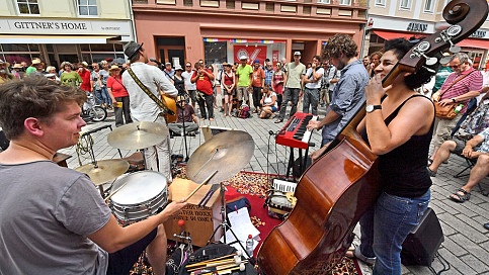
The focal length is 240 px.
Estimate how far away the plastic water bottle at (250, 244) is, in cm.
240.8
